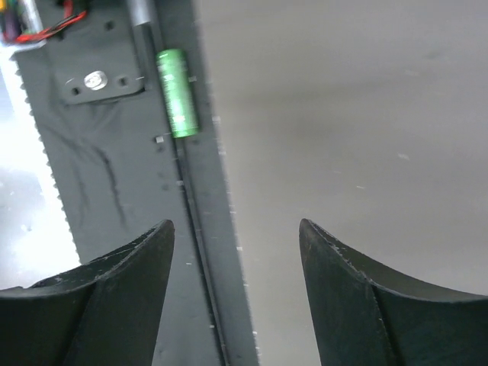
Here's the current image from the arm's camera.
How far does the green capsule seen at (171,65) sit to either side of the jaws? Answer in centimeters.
5.2 cm to the left or so.
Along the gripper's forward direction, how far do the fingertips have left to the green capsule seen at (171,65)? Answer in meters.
0.142 m from the fingertips.
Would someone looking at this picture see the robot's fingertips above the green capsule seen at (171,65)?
No.
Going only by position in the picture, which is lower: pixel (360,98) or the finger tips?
In the picture, the finger tips appear lower than pixel (360,98).
